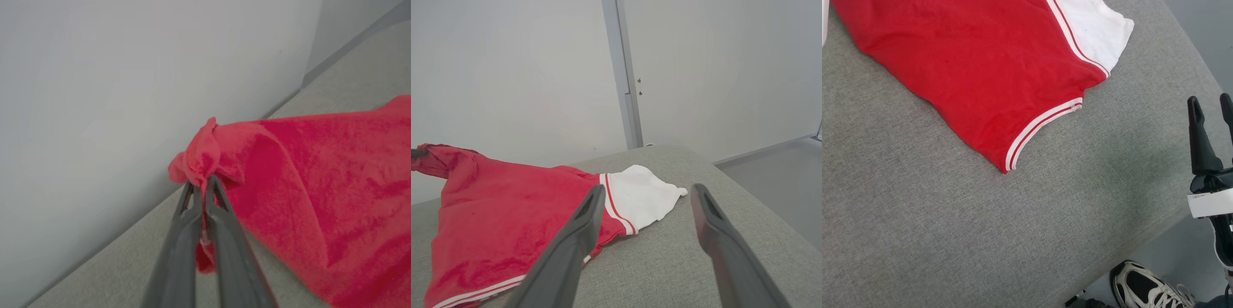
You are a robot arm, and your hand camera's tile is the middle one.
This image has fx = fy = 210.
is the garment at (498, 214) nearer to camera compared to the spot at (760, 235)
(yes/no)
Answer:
no
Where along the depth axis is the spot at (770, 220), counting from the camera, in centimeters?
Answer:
24.6 cm
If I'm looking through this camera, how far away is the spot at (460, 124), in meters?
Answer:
0.548 m
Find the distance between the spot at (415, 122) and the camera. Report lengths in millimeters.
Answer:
522 mm
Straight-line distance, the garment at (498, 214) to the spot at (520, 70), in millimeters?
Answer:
361 mm
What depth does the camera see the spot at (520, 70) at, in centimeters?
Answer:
52.9 cm
